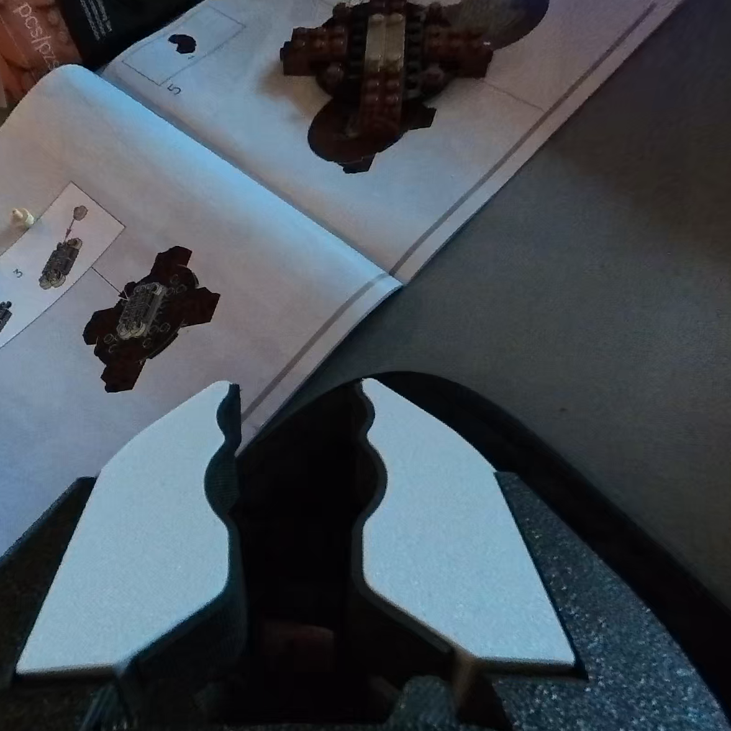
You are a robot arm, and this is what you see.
Prompt: the depth at point (205, 538)?
Response: 75 mm

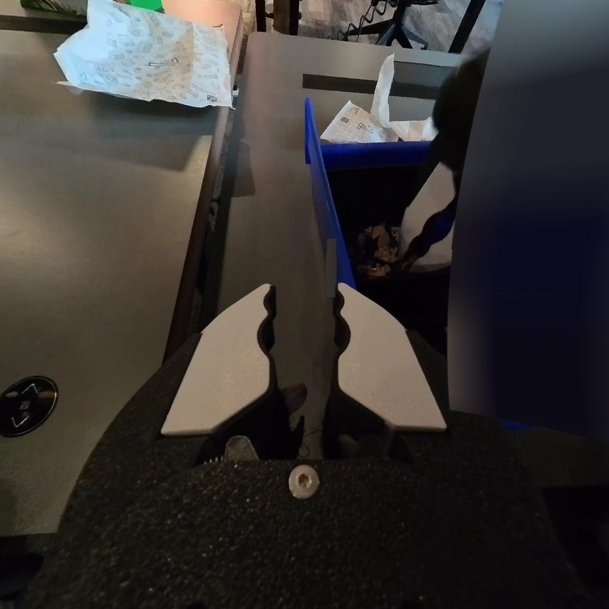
Prompt: the depth at point (360, 158)?
Response: 287 mm

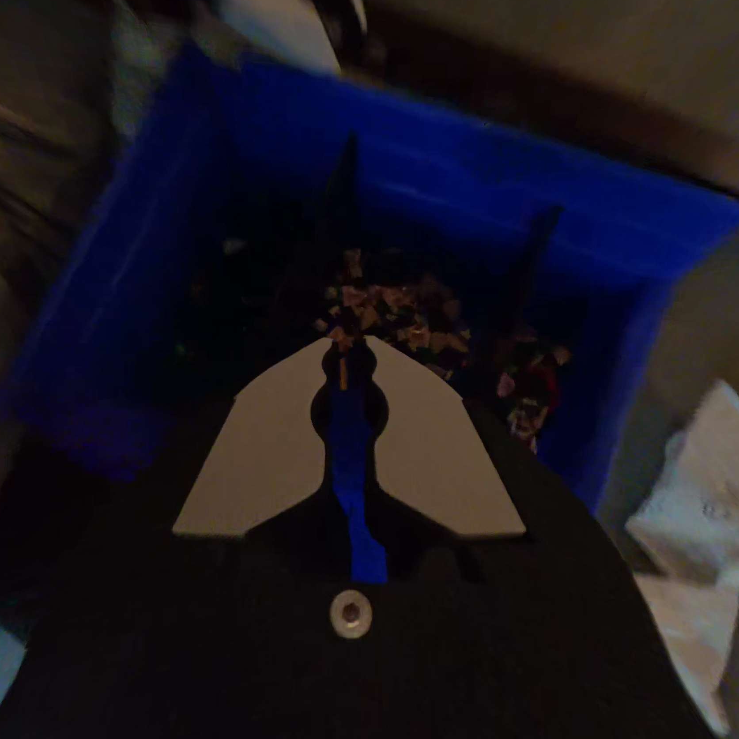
Prompt: the depth at point (461, 62)?
Response: 256 mm

